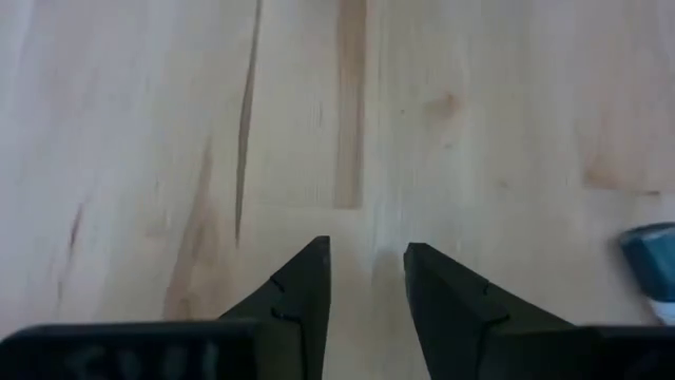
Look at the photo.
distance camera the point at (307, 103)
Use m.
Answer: 0.133 metres from the camera.
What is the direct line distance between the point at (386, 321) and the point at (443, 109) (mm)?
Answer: Straight line: 84 millimetres.
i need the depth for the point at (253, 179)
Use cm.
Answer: 12.5 centimetres.
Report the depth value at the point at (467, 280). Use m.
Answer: 0.077 metres.
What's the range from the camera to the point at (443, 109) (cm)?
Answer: 13.7 centimetres.
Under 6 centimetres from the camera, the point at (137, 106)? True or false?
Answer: False.
